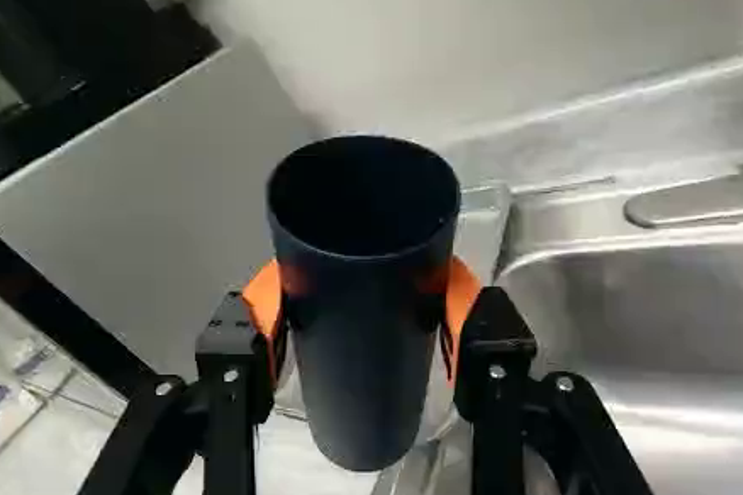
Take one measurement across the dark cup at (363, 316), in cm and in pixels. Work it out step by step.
Actual span ~ 14.5 cm
Edges: (363, 136), (363, 470)
Apparent span = 470 - 136 = 334 px
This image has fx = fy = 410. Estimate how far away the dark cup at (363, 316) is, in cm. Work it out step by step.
Distance = focal length * actual span / apparent span = 410 * 14.5 / 334 = 17.8 cm
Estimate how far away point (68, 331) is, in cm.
30.8
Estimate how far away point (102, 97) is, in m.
0.38
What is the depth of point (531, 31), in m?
0.44
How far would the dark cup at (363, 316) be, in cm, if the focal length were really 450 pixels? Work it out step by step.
Distance = focal length * actual span / apparent span = 450 * 14.5 / 334 = 19.5 cm
